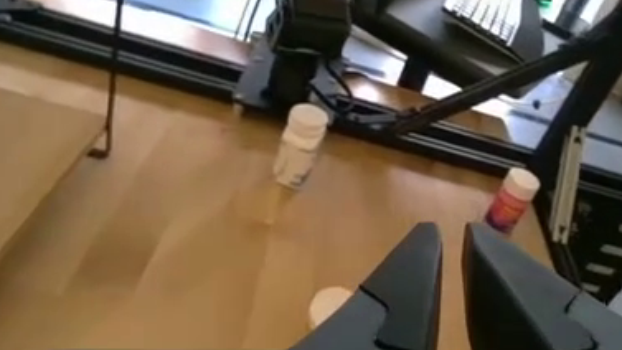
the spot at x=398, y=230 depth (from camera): 612 mm
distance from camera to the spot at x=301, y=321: 484 mm
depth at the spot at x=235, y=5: 2751 mm
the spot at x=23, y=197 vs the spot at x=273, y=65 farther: The spot at x=273, y=65
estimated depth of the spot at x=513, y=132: 815 mm
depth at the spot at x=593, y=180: 746 mm
